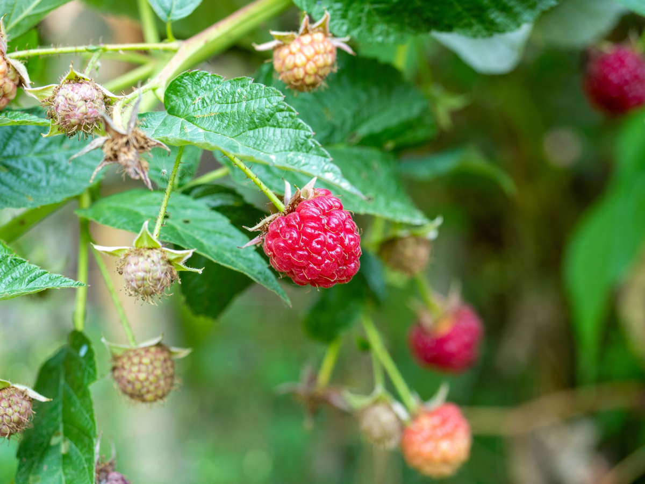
**What's the ripe red raspberry at (315, 242)'s width? In centimetres, please. Reply in plain English.**
Around 1.7 cm across.

**What is the maximum extent of the green stem at (94, 49)? In centimetres, please. Reply in plain English.**
I make the green stem at (94, 49) about 3.2 cm.

**I'm wondering how far the ripe red raspberry at (315, 242) is from the green leaf at (239, 125). In centimetres, please. Reply in plain English.**
Best guess: 2.4 cm.

**Width across the unripe green raspberry at (145, 373), please. In centimetres, please. Reply in plain English.**
About 1.2 cm, judging by the image.

**Please report the distance between the lens and the raspberry plant stem at (83, 264). In centimetres, please. Reply in plain English.**
I'd say 15.9 cm.

